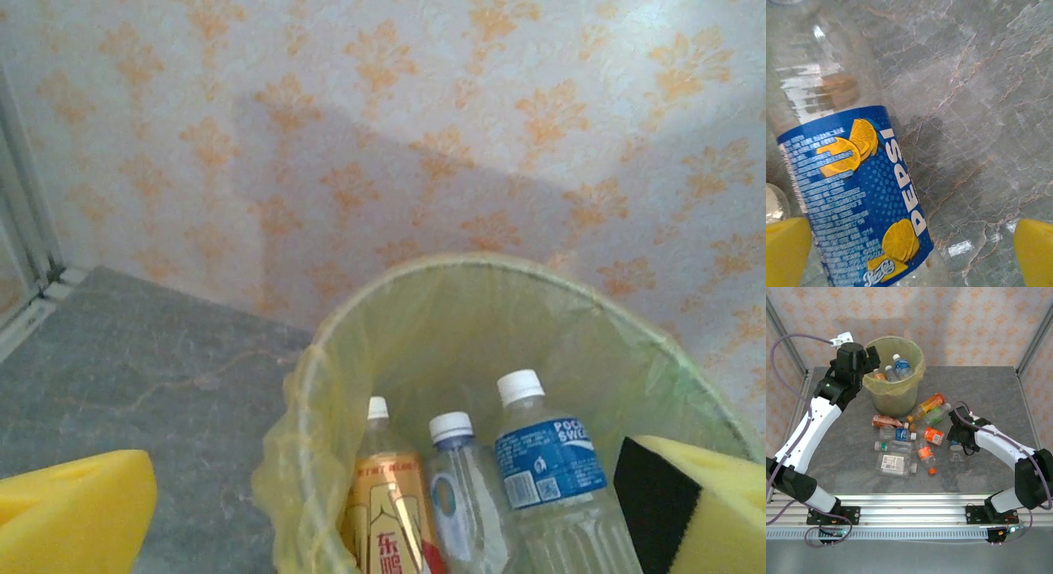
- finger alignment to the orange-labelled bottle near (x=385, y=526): Right by 0.2 cm and down by 20.2 cm.
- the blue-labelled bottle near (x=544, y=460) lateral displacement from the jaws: Right by 10.4 cm.
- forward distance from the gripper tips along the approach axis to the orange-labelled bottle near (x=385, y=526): 13.9 cm.
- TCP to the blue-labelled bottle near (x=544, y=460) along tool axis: 15.3 cm.
